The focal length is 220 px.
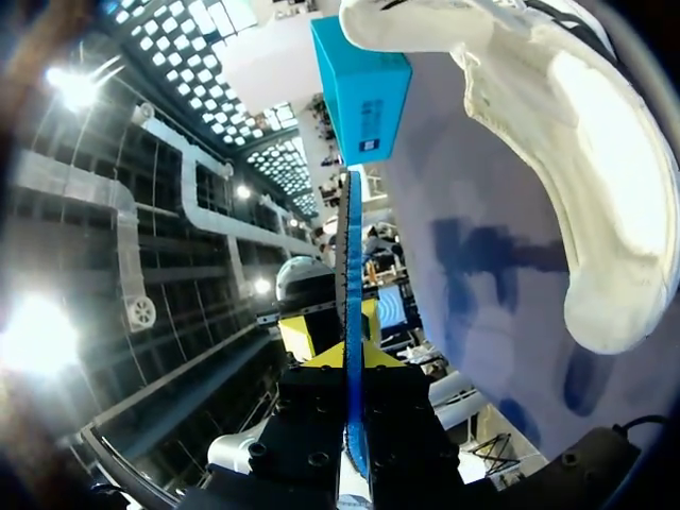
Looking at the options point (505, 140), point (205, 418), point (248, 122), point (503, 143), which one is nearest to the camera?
point (505, 140)

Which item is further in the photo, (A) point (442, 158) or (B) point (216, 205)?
(B) point (216, 205)

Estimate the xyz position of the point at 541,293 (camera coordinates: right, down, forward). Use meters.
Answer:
(0.206, 0.036, 0.181)

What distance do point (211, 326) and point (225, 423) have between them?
2.613 m

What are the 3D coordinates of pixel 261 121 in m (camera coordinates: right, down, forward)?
(-2.885, -4.334, 5.528)

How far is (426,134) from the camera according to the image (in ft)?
1.148

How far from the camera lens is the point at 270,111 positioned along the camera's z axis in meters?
5.231

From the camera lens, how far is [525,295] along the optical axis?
0.211 meters

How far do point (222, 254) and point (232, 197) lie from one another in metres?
1.983

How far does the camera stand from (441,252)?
47.3 centimetres

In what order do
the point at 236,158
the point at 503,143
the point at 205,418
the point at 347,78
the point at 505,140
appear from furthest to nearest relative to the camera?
the point at 236,158 > the point at 205,418 > the point at 347,78 > the point at 503,143 > the point at 505,140

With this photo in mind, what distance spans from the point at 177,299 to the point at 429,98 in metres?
5.775

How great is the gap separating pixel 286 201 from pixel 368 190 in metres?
6.527

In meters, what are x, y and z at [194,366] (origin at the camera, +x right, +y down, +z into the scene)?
(-3.818, 2.507, 3.894)

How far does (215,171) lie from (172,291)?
153.85 inches

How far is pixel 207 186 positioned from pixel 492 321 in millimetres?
7271

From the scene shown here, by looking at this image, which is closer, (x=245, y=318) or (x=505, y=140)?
(x=505, y=140)

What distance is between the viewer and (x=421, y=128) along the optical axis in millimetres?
359

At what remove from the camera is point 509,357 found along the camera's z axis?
260 mm

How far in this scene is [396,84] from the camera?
31.4 centimetres

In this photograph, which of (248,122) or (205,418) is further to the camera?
(248,122)

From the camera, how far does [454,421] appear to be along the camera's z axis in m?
1.175

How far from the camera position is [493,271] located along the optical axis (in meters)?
0.280
